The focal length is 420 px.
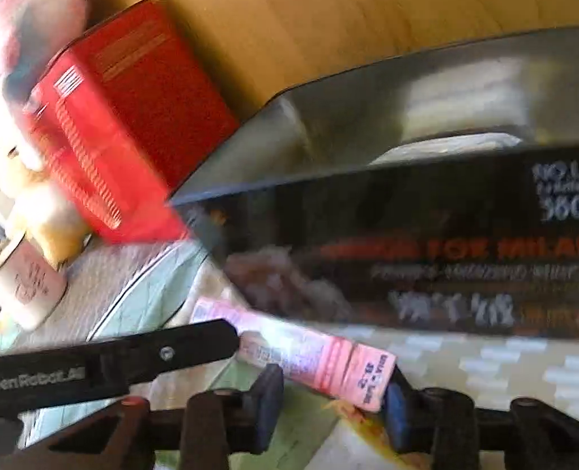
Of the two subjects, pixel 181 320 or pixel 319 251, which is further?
pixel 181 320

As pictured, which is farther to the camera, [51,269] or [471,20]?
[51,269]

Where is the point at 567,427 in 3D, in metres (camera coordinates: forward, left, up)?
(0.064, -0.055, -0.038)

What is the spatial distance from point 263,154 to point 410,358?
5.68 inches

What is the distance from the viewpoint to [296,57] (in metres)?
0.318

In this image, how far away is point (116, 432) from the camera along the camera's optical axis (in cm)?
7.1

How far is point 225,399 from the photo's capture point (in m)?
0.092

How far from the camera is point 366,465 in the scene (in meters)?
0.134

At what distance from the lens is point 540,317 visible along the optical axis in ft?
0.437

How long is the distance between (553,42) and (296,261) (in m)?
0.173

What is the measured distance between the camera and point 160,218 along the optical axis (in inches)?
14.42

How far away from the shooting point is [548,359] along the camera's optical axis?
13.0 centimetres

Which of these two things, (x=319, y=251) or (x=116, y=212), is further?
(x=116, y=212)

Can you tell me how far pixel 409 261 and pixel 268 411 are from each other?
80 mm

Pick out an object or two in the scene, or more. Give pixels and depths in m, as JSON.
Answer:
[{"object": "open dark tin", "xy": [452, 251], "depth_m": 0.137}]

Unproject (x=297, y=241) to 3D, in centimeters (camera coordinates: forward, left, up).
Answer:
(17.3, -0.3, -0.3)

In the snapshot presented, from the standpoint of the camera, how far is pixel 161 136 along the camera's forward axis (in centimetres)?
32.0

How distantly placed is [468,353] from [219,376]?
127 millimetres
